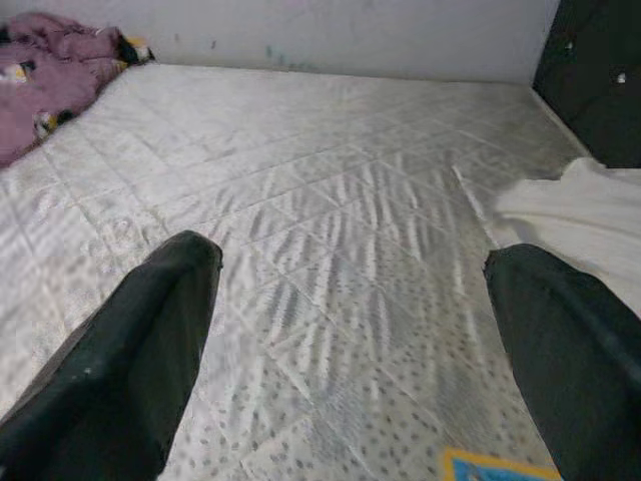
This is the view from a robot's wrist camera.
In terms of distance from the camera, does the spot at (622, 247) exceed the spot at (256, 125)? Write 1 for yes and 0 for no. 0
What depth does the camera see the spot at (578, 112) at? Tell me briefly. The spot at (578, 112) sits about 103.3 cm away.
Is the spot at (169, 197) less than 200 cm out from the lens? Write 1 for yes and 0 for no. 1
